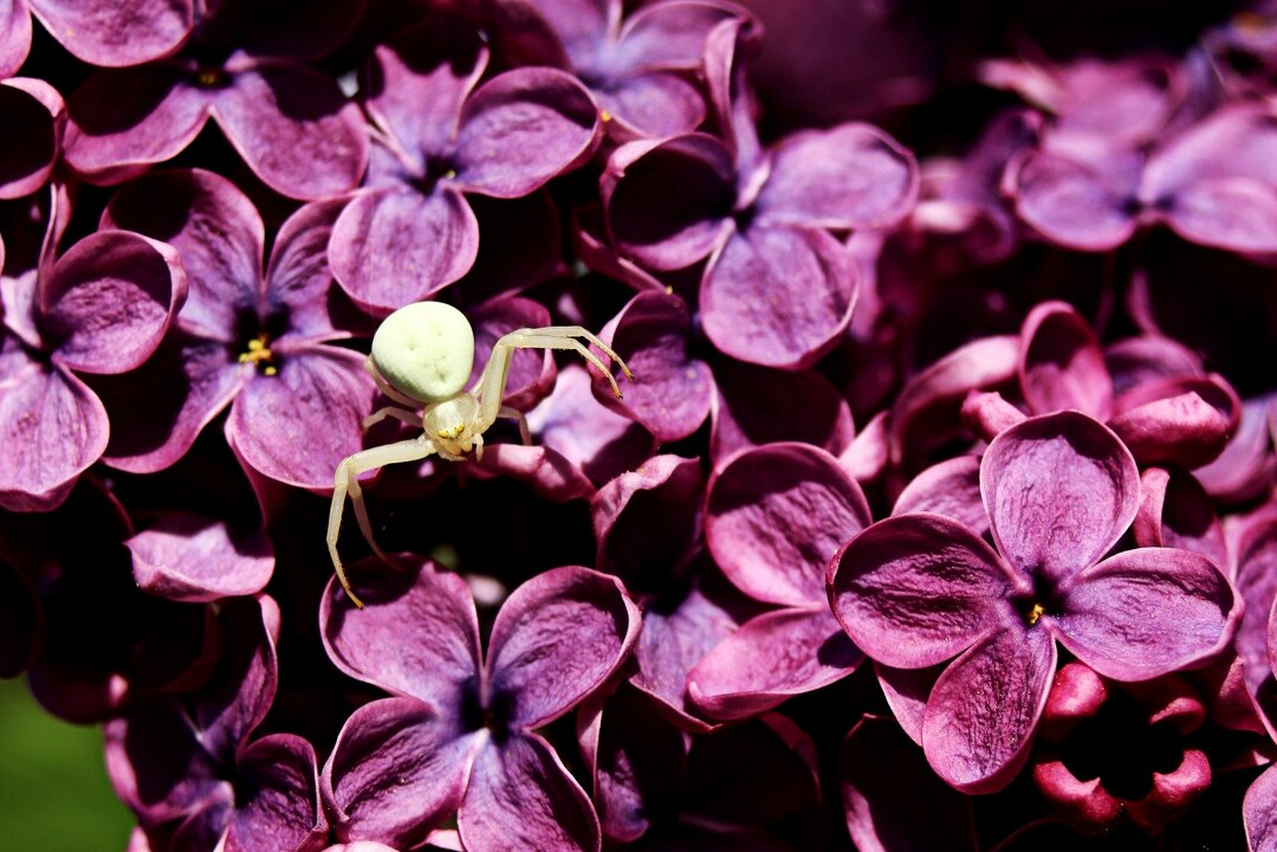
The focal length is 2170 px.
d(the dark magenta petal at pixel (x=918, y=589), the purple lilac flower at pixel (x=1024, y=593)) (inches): 0.2
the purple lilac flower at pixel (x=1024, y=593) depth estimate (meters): 0.108
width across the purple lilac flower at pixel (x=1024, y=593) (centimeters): 1.7
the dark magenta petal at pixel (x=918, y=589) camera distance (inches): 4.3
